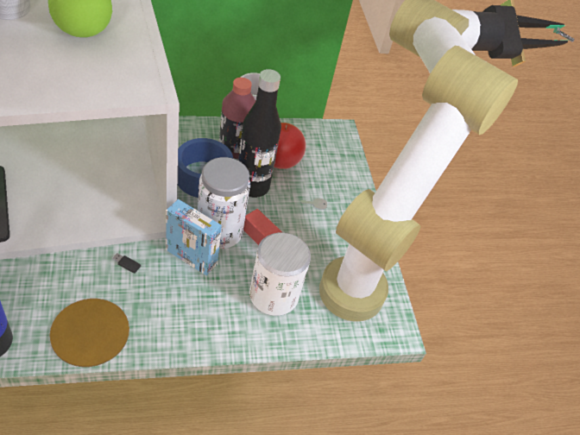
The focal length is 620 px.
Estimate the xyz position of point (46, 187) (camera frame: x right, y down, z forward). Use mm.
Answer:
(-386, -47, 976)

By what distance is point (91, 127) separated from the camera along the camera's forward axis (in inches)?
42.41

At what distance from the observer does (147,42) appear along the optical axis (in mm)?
841

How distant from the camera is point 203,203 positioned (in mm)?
901

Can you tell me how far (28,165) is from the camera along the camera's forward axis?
39.36 inches

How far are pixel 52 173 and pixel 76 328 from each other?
0.943 ft

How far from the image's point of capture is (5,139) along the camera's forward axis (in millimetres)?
1028

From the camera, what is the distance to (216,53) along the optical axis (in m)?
1.310

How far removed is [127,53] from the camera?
0.818m

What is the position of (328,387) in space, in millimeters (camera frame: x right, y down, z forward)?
(104, 464, 1691)

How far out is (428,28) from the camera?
2.775 ft

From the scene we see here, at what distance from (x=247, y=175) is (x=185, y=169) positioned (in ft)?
0.511

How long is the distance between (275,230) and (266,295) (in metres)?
0.132

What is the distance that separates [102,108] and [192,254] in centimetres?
26.6

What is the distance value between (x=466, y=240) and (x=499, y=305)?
26.2cm

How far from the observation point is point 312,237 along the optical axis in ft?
3.325

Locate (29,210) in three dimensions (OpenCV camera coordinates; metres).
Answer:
(-0.398, -0.011, 0.943)

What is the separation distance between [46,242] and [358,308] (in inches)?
18.43
